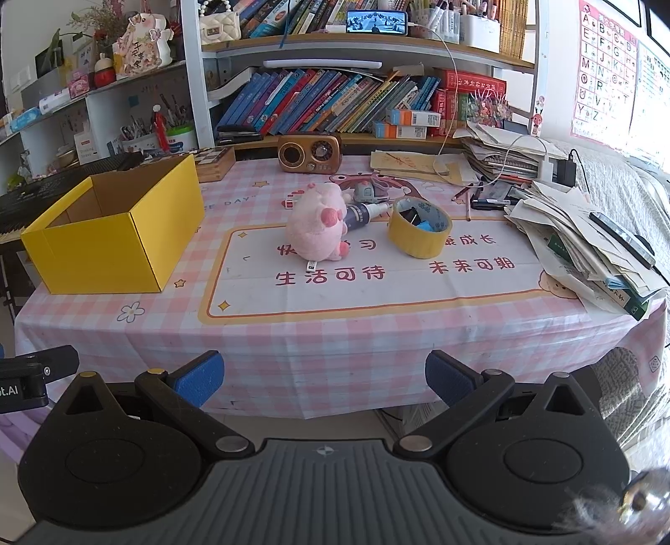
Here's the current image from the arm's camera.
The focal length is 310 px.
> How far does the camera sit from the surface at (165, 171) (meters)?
I'd estimate 0.464 m.
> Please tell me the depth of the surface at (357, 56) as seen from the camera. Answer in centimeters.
Its depth is about 73.7 cm.
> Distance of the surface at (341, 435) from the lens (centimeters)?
The camera is 92.8 cm from the surface at (341, 435).
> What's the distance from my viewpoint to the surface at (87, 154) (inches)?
About 31.1 in from the camera.
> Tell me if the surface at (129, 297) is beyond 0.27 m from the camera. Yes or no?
Yes.
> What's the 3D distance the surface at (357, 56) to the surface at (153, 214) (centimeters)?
Just about 75.5 cm.
